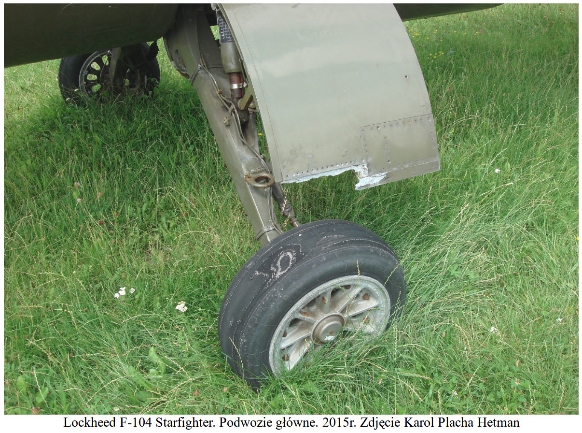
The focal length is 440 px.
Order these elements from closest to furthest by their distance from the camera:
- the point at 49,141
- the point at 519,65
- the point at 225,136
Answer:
the point at 225,136 < the point at 49,141 < the point at 519,65

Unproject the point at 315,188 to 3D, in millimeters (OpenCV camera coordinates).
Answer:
(207, -236, 3639)

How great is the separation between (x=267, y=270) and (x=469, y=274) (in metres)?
1.56

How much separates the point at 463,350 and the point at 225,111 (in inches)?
80.6

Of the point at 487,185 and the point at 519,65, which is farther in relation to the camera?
the point at 519,65

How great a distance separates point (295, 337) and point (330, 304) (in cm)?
26

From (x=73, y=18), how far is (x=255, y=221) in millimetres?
1572

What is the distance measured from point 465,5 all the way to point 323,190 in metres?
2.23

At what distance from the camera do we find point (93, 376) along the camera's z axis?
7.95 ft

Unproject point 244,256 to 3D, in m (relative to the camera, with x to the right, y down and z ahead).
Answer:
(-0.33, 0.29, 3.10)

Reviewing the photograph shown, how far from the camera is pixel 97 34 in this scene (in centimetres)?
274

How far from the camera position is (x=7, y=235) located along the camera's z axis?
332 cm

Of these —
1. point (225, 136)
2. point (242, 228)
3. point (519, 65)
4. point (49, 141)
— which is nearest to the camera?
point (225, 136)

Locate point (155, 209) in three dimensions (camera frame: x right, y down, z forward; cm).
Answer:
(-111, -6, 357)

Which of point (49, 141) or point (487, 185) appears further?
point (49, 141)

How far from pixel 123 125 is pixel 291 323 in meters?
2.95

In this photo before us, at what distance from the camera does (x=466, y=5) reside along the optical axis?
407 cm

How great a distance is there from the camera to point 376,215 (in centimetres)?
354

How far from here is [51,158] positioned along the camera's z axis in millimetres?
4023

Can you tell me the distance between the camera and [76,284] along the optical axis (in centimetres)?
290

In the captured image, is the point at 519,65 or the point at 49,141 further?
the point at 519,65

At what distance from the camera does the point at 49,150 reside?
410cm

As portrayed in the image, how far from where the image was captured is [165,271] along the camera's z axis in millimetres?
3070
